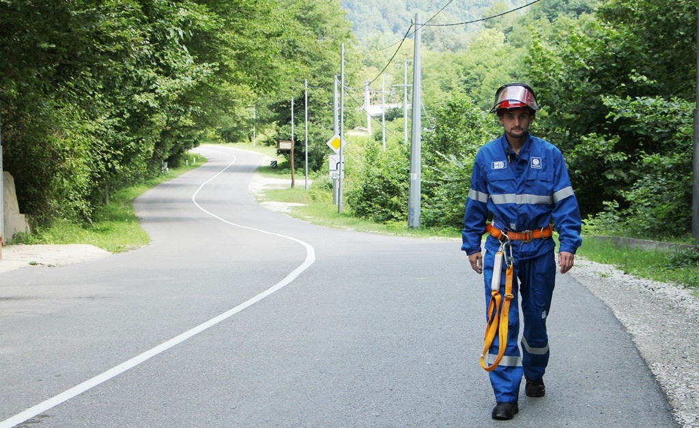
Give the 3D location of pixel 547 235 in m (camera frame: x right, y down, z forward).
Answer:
(1.19, 0.13, 4.73)

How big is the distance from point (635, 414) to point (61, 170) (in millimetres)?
19877

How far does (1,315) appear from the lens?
8.29m

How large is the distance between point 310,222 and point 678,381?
28.8 meters

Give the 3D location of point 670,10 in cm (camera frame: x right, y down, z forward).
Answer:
(866, -549, 2119)

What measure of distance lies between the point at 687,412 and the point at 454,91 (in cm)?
3138

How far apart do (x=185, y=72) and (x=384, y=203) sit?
590 inches

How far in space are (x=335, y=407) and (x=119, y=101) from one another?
20.7m

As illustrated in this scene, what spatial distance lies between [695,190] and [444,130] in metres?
22.1

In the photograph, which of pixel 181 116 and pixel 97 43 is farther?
pixel 181 116

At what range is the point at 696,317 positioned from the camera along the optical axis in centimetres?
801

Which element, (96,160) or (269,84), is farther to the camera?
(269,84)

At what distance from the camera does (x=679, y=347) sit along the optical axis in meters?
6.57

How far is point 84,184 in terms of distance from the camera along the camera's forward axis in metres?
23.7

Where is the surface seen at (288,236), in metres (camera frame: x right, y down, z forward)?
(-1.77, 0.65, 22.77)

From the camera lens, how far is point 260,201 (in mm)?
50656

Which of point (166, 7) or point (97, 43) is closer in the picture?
point (97, 43)

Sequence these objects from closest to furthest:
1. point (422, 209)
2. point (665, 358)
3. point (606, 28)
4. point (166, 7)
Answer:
point (665, 358), point (166, 7), point (606, 28), point (422, 209)

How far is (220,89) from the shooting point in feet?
116

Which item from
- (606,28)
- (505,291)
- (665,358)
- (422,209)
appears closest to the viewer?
(505,291)

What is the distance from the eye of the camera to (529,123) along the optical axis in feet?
15.8

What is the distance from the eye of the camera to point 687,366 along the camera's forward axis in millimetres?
5883

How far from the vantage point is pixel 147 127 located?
27391 millimetres
